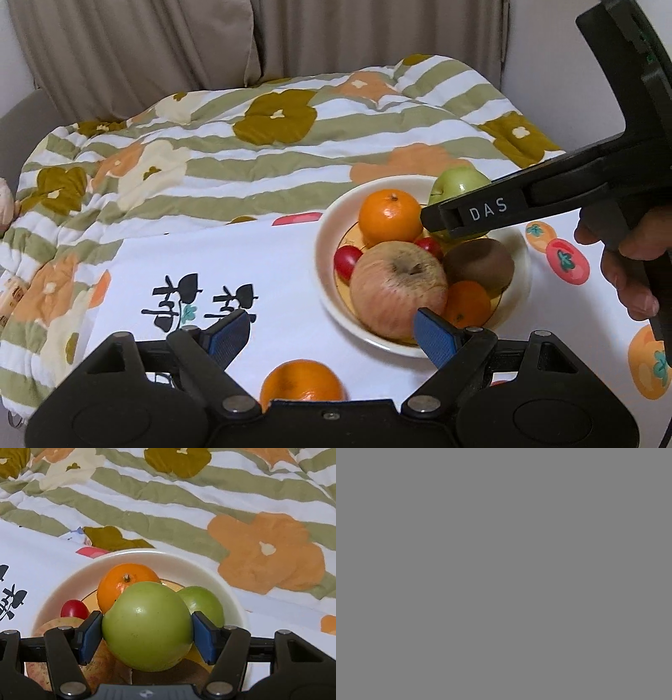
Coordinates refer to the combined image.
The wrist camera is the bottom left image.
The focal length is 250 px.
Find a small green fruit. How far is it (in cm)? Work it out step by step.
Pixel: (203, 600)
Edges: (178, 590), (223, 613)
Size in pixels = √((223 − 178)² + (613 − 590)²) = 51 px
Physical size ≈ 4.3 cm
Distance = focal length × physical size / size in pixels = 250 × 4.3 / 51 = 21.1 cm
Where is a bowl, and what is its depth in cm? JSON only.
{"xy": [228, 592], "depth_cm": 21.4}
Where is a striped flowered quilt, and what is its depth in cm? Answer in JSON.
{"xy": [175, 502], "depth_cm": 64.8}
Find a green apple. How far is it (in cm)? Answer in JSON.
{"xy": [147, 627], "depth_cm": 11.5}
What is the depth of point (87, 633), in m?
0.108
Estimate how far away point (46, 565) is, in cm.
31.6
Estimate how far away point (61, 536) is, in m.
0.633
